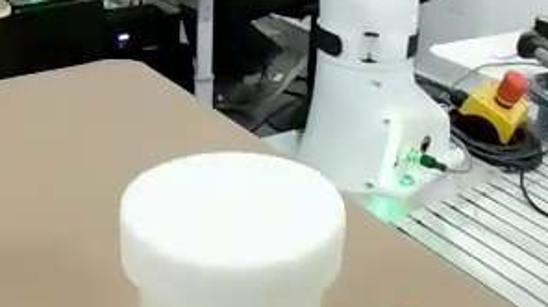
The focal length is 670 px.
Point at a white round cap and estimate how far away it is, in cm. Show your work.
Location: (232, 226)
Edge pixels: (121, 236), (346, 215)
Size in the image = sqrt((346 - 121)^2 + (236 - 215)^2) = 226 px
Real size ≈ 5.0 cm
Distance = focal length * real size / size in the image = 670 * 5.0 / 226 = 14.8 cm
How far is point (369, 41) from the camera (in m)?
0.688
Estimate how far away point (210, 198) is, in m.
0.154
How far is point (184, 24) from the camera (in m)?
2.770
